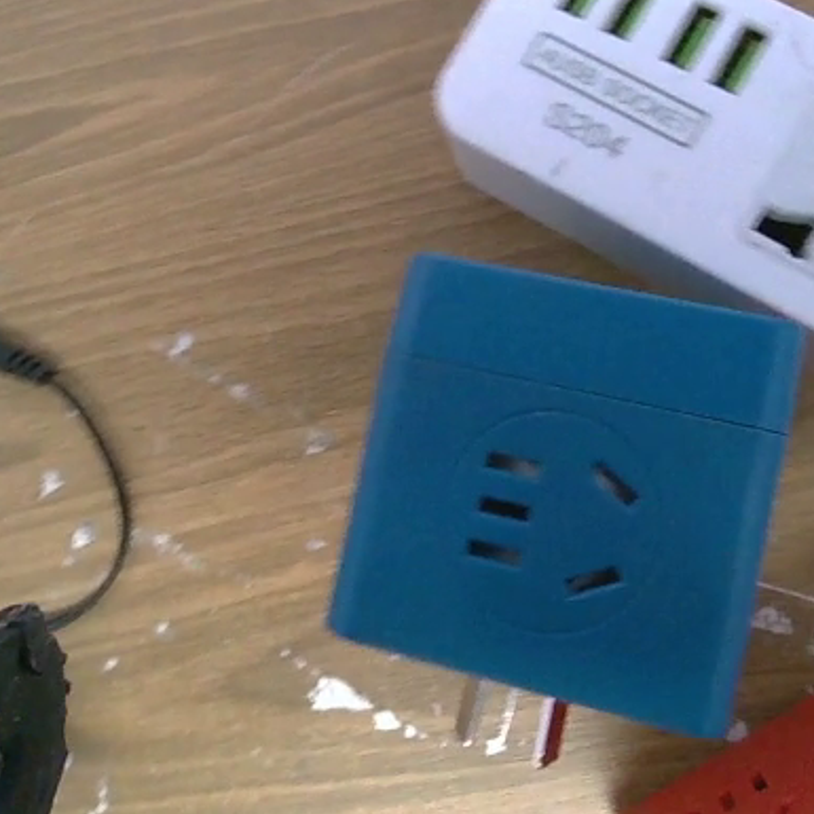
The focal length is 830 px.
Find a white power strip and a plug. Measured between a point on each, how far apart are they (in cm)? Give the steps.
White power strip: pixel (741, 153), depth ≈ 14.4 cm
Plug: pixel (576, 440), depth ≈ 11.6 cm
Gap in the image plane ≈ 5.9 cm
Depth gap = 14.4 - 11.6 = 2.8 cm
Total distance = √(gap in the image plane² + depth gap²) = √(5.9² + 2.8²) = 6.5 cm
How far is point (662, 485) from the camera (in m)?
0.113
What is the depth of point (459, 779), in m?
0.172
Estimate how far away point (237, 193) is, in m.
0.192
